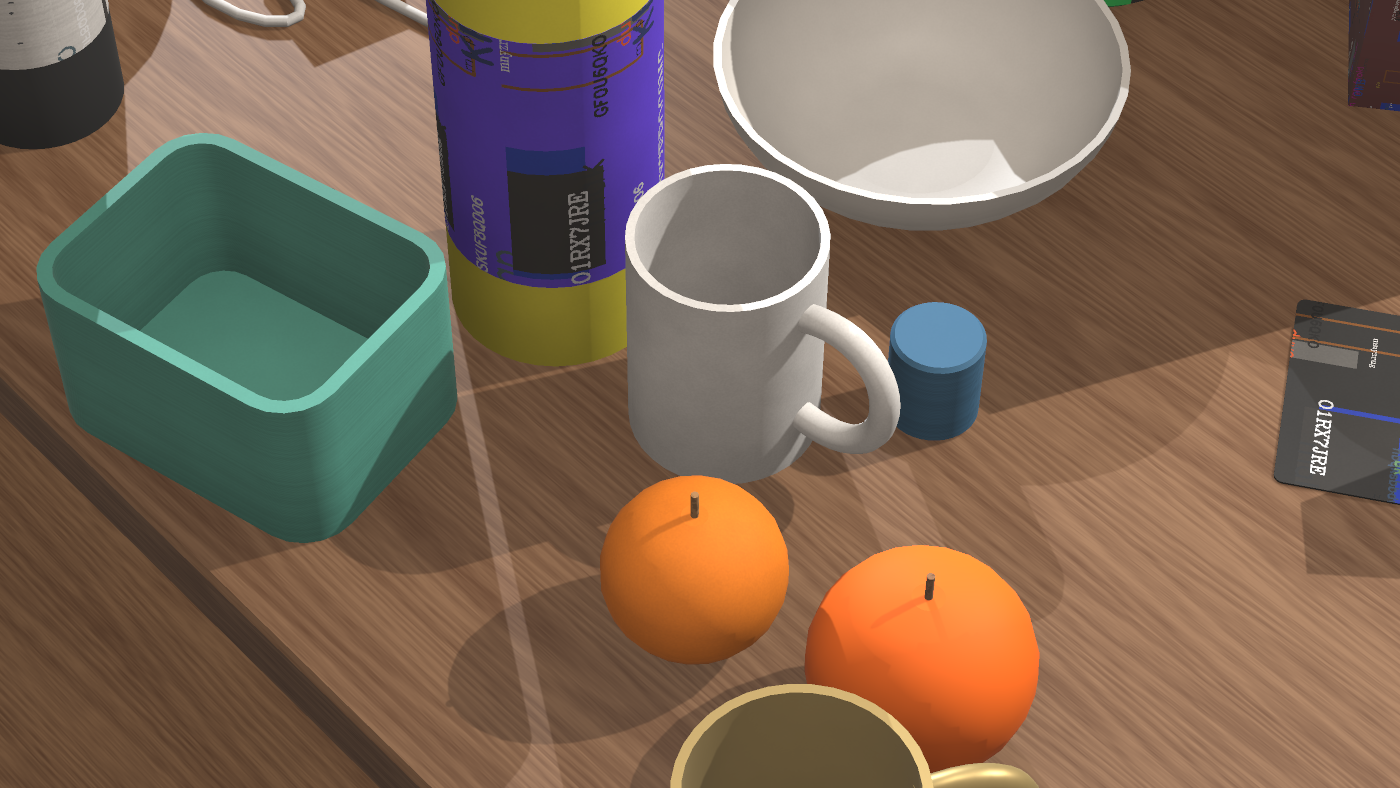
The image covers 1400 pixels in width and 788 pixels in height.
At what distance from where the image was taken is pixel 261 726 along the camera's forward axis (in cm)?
162.5

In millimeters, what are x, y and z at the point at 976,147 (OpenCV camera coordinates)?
(103, -91, 1058)

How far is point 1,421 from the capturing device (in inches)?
69.81

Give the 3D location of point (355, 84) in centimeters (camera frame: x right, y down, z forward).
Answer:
(-13.1, -11.8, 108.5)

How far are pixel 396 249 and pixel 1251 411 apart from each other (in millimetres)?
297

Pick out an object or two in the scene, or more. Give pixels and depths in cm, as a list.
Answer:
- cylinder (937, 369): 94.3 cm
- bin (258, 320): 100.1 cm

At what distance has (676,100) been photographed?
108.0cm

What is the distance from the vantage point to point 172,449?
3.091ft

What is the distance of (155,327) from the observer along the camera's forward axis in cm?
99.8

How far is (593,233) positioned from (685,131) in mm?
135

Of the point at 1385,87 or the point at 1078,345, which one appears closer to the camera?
the point at 1078,345

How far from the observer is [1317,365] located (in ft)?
3.258

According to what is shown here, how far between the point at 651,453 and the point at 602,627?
0.072 metres

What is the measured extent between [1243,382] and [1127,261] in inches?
2.65

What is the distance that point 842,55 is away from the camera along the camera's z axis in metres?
1.085

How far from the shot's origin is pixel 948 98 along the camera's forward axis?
1076mm

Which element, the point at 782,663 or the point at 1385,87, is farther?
the point at 1385,87

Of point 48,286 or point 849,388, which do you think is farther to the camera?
point 849,388
